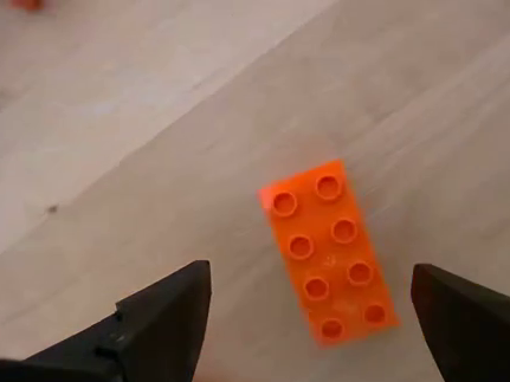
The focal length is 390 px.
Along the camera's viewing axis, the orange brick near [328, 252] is 137 mm out.
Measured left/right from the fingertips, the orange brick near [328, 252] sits 9 mm to the right.
